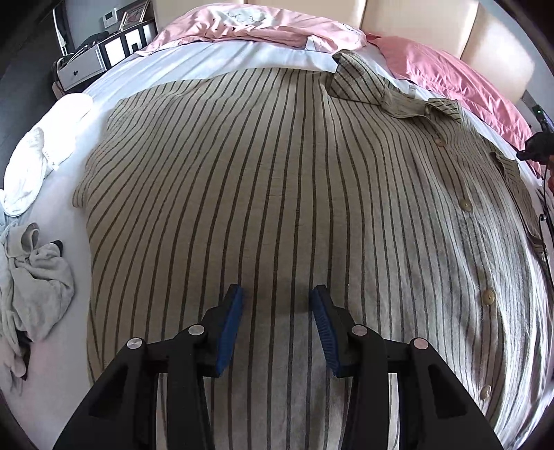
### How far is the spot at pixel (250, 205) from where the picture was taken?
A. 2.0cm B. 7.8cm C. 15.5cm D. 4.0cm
C. 15.5cm

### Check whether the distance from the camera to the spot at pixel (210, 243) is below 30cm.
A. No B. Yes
B. Yes

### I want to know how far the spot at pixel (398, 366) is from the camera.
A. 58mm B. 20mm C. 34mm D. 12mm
A. 58mm

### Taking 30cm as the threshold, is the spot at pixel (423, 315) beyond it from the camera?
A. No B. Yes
A. No

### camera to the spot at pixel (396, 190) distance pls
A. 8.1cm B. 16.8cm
B. 16.8cm

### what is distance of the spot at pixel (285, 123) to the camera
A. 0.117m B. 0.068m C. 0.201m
C. 0.201m

